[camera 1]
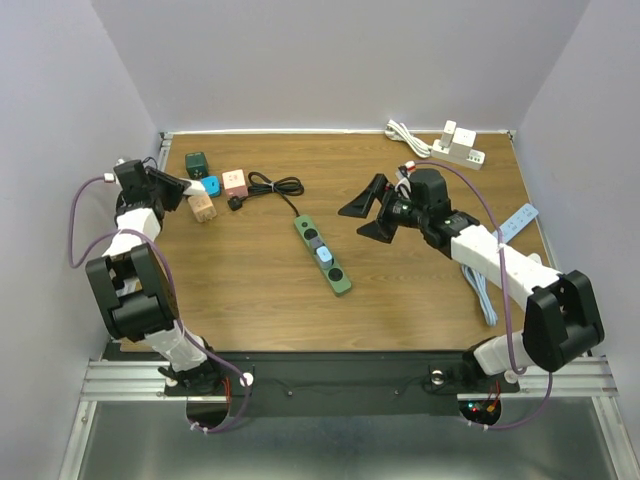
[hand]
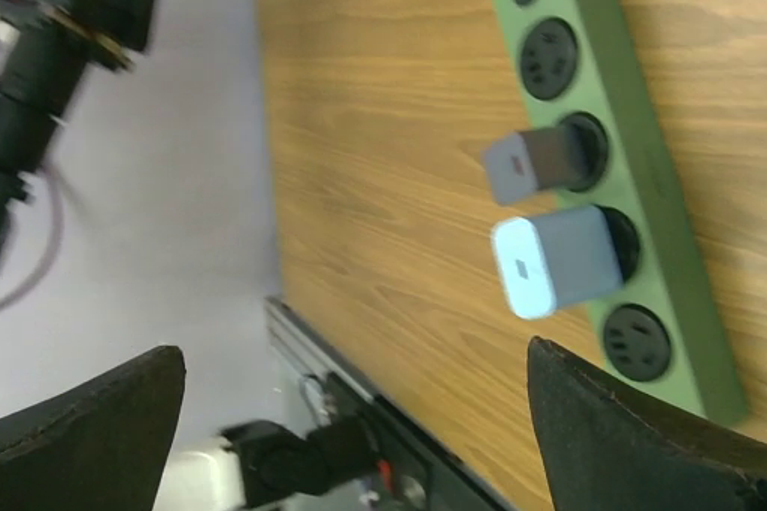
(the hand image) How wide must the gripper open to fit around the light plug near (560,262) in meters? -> Around 0.050 m, I'd say.
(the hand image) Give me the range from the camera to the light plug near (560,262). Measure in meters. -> I'd say 0.243 m.
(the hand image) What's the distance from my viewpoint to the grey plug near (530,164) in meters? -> Its depth is about 0.244 m.
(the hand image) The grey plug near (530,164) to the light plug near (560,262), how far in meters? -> Roughly 0.042 m in a straight line.
